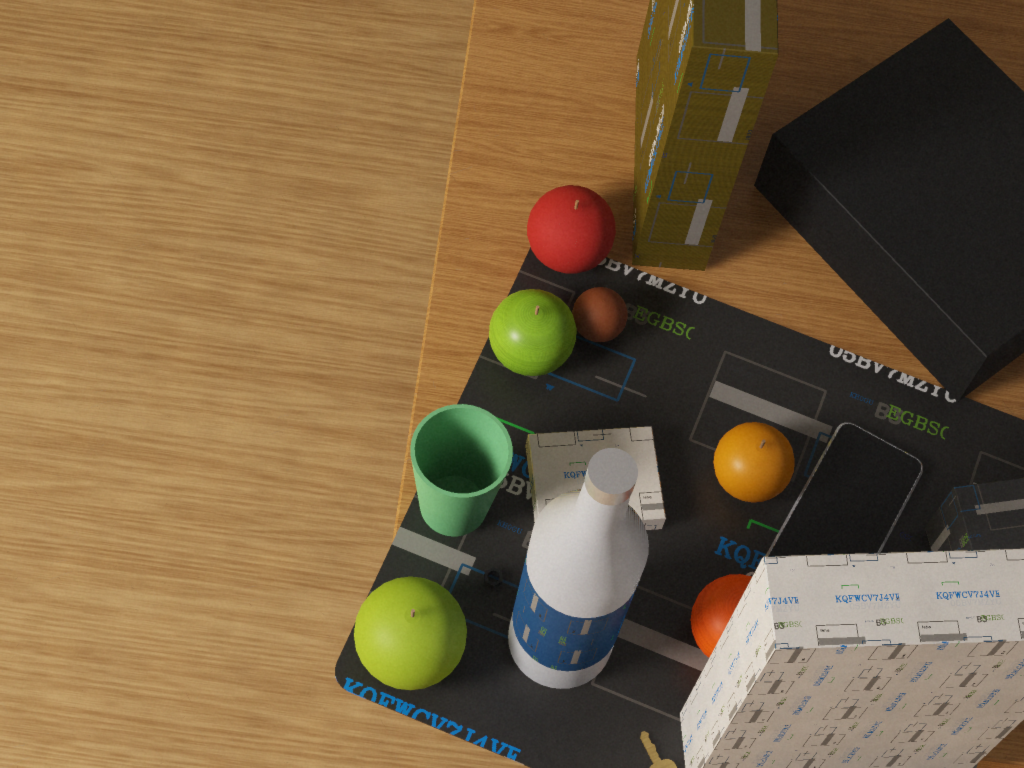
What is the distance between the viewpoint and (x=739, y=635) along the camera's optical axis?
48.51 inches

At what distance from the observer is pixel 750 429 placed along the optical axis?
1487 millimetres

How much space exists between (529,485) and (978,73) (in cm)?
49.9

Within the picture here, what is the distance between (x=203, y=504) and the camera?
233.9 cm

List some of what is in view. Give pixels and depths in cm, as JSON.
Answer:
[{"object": "ball", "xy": [600, 314], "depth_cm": 153.2}, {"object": "bottle", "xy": [579, 576], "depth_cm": 126.2}]

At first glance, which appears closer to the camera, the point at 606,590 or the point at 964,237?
the point at 606,590

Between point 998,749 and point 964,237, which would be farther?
point 964,237

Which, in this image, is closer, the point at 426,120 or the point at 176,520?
the point at 176,520

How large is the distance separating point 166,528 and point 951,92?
3.652 feet

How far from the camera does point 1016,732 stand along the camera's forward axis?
1.455m

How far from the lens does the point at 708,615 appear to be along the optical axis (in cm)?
141.8

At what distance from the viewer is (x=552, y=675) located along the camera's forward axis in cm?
141.6

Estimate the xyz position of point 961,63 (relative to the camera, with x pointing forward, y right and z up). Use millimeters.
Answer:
(1619, 363, 259)

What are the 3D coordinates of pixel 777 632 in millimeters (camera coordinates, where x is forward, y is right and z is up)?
(1142, 151, -141)

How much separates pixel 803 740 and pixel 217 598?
3.640 feet

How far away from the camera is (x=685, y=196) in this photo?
150.6 centimetres

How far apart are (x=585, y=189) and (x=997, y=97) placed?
1.128 feet

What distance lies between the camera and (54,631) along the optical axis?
225.7 cm
